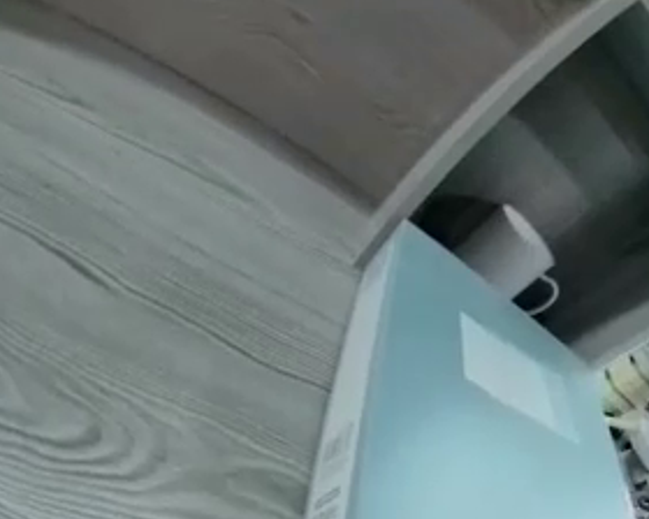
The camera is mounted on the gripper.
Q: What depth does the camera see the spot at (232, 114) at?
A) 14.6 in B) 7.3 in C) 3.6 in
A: A
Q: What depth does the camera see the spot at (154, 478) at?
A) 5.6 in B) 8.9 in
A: A
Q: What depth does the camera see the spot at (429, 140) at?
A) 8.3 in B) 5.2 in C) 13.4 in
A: C
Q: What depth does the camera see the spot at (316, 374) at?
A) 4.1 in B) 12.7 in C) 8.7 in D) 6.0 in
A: C
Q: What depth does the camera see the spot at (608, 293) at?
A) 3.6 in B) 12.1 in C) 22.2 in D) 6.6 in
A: B
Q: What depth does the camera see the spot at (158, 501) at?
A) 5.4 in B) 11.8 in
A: A
